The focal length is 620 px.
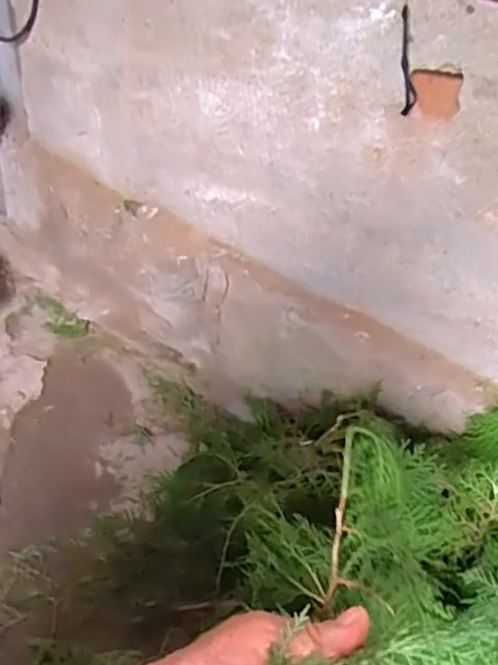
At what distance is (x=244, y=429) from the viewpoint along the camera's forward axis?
0.998 metres

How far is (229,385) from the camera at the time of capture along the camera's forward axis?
3.452 ft

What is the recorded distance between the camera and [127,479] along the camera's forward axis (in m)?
0.956

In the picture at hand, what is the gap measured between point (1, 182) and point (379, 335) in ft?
3.002

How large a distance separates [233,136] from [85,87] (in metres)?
0.330

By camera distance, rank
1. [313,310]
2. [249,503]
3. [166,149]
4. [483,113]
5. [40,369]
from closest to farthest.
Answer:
[483,113], [249,503], [313,310], [166,149], [40,369]

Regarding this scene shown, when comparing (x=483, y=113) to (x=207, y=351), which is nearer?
(x=483, y=113)

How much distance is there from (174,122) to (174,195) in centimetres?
12.2

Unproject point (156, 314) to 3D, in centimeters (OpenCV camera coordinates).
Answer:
(-16.5, -3.2, 112.0)

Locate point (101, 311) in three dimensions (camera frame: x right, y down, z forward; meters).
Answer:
(-0.284, -0.040, 1.207)

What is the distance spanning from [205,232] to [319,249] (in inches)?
8.30

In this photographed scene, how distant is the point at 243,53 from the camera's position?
79.2cm

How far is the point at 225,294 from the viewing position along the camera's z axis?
39.40 inches

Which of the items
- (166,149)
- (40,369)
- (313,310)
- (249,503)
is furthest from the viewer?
(40,369)

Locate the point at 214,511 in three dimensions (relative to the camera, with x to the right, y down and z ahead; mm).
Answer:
(-47, 244, 860)

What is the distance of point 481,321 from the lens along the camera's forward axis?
2.516 ft

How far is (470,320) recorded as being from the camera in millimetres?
776

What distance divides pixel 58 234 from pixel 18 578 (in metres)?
0.674

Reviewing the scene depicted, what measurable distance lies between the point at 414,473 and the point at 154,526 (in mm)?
396

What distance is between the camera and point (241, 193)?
935 millimetres

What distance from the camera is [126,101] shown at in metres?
0.993

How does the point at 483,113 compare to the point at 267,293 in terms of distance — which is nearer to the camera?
the point at 483,113

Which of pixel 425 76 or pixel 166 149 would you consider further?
pixel 166 149
